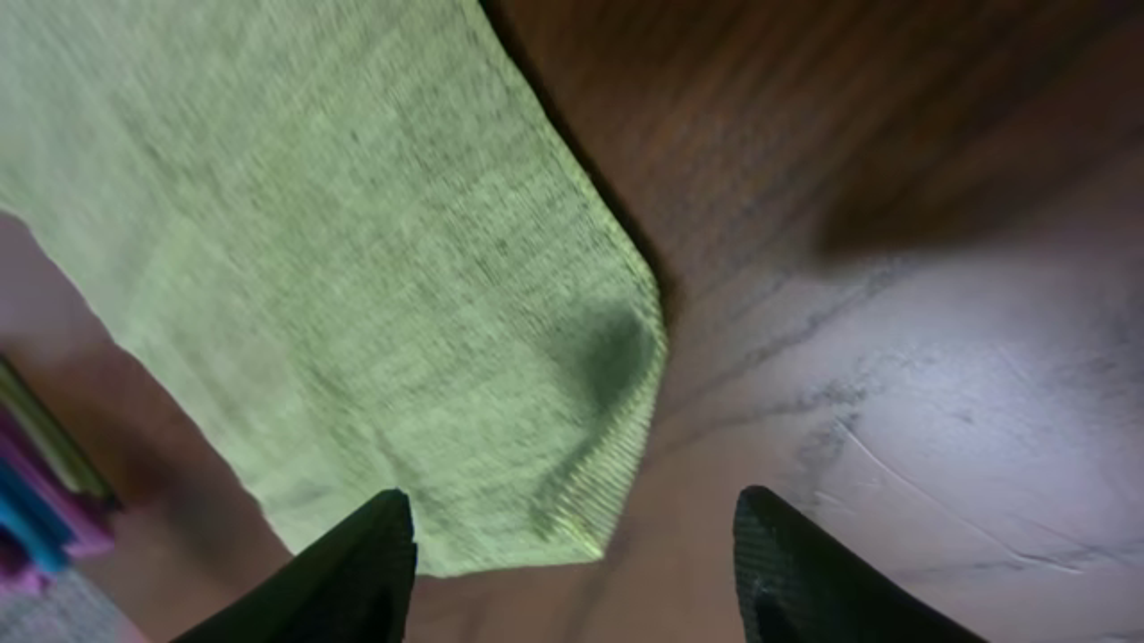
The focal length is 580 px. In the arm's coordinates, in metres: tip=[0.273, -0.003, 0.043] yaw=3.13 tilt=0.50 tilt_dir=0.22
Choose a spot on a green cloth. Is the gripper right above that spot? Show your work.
Green cloth: at (299, 190)
Going straight down, the gripper lands at: (682, 356)
Error right in the image ≈ -0.125 m
Error up in the image ≈ 0.022 m
Image right, in the arm's axes = (cos(yaw), sin(yaw)) = (cos(3.13), sin(3.13)) = (-1.000, 0.012)
Image up, in the arm's axes = (-sin(yaw), cos(yaw)) = (-0.012, -1.000)
Move = error right × image right + error up × image up = -0.125 × (-1.000, 0.012) + 0.022 × (-0.012, -1.000) = (0.125, -0.024) m
New position = tip + move = (0.273, -0.003) + (0.125, -0.024) = (0.398, -0.027) m
Distance to move = √(0.125² + (-0.024)²) = 0.127 m
Lined up (within 0.02 m)? 0.127 ≥ 0.02, so no
